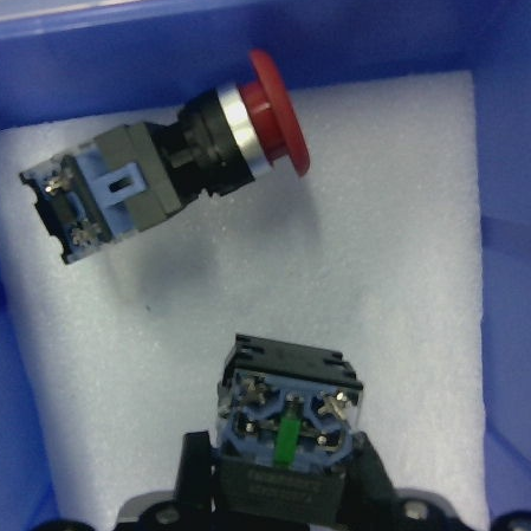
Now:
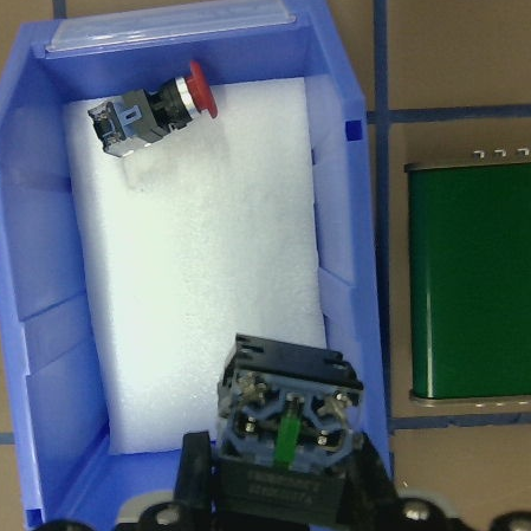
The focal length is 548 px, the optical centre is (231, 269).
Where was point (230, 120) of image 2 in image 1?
[320, 161]
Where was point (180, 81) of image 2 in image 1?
[229, 95]
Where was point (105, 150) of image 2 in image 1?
[70, 261]
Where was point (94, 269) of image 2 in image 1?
[60, 460]
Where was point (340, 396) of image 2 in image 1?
moved
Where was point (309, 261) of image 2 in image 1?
[468, 425]
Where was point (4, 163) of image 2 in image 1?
out of view
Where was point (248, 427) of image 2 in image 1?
moved
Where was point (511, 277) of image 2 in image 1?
out of view
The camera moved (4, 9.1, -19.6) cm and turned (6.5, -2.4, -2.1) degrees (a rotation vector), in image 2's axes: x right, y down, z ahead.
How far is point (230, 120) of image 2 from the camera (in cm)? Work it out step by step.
Same point in image 1: (320, 161)
Lens distortion: small
With the camera's turn undone = (320, 161) rotated by (-6.5, 2.4, 2.1) degrees = (345, 228)
Parallax in x = 345 - 230 = 115 px
Pixels from centre = 345 - 231 = 114 px
Depth = (focal length * move right - pixels from centre * move ahead) / parallax = (548 * 4 - 114 * (-19.6)) / 115 = (2192 - (-2234.4)) / 115 = 4426.4 / 115 = 38.5 cm
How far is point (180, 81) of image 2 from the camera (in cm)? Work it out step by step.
Same point in image 1: (229, 95)
Lens distortion: small
With the camera's turn undone = (229, 95) rotated by (-6.5, 2.4, 2.1) degrees = (257, 162)
Parallax in y = 162 - 81 = 81 px
Pixels from centre = 162 - 269 = -107 px
Depth = (focal length * move down - pixels from centre * move ahead) / parallax = (548 * 9.1 - (-107) * (-19.6)) / 81 = (4986.8 - 2097.2) / 81 = 2889.6 / 81 = 35.7 cm
